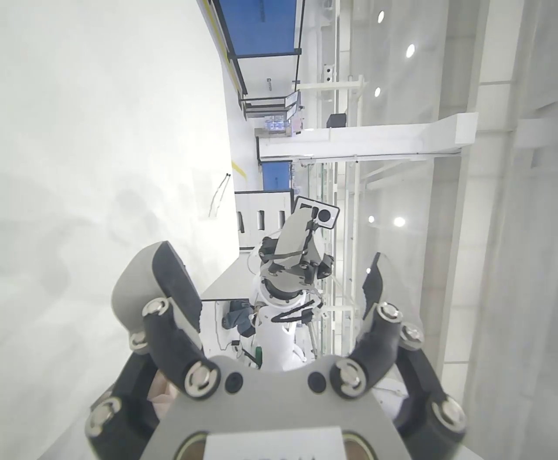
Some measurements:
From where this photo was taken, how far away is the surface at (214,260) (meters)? approximately 0.44 m
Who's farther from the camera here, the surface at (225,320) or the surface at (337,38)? the surface at (337,38)
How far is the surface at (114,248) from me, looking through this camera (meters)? approximately 0.19 m
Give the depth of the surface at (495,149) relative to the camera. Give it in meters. approximately 2.34 m
